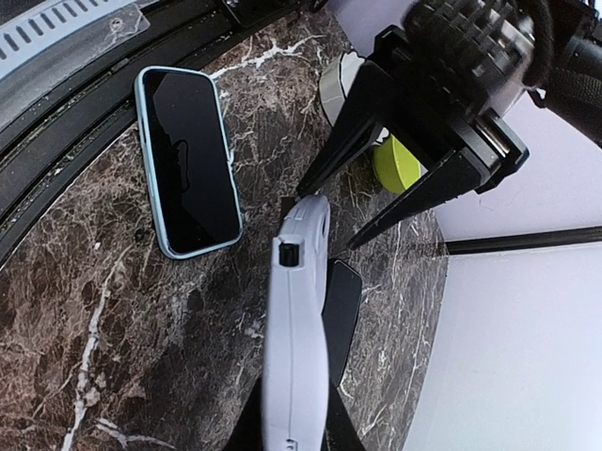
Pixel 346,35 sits 53.0 centimeters from the camera.
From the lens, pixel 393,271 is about 51.2 centimeters away.
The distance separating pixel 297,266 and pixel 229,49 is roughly 28.7 centimeters.
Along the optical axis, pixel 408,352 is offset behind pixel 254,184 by 24.8 centimeters.
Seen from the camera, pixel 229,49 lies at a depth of 29.0 centimeters.
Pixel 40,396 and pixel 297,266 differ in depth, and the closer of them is pixel 297,266.
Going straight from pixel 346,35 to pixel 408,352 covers 61.0 centimeters.
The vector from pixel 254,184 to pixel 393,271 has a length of 31.4 centimeters.
